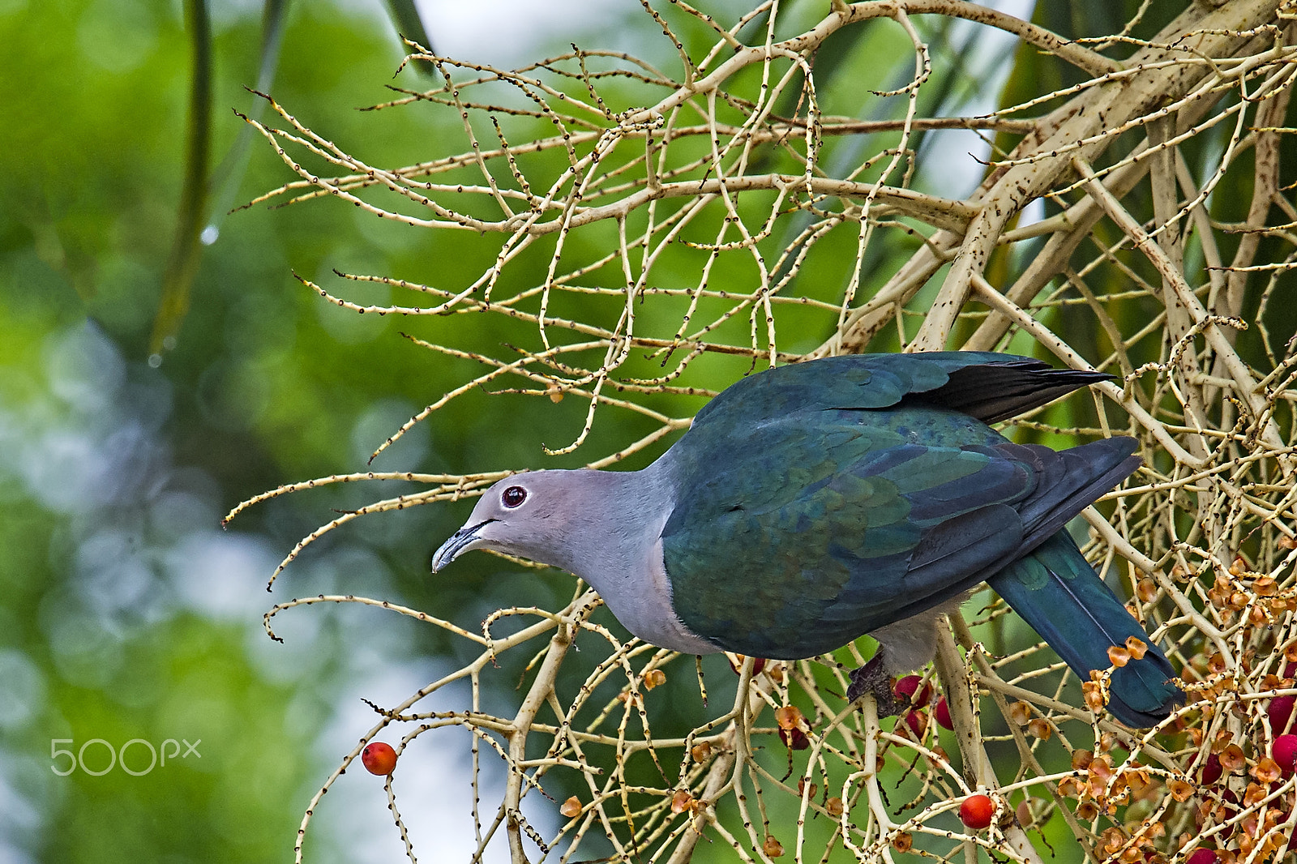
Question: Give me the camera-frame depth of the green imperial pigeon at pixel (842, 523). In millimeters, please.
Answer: 871 millimeters

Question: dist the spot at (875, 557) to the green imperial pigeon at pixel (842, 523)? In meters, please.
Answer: 0.025 meters

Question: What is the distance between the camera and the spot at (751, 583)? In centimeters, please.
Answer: 87.4 centimeters

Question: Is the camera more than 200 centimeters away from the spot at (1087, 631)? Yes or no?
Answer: no

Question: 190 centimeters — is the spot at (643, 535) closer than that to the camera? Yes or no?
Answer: yes

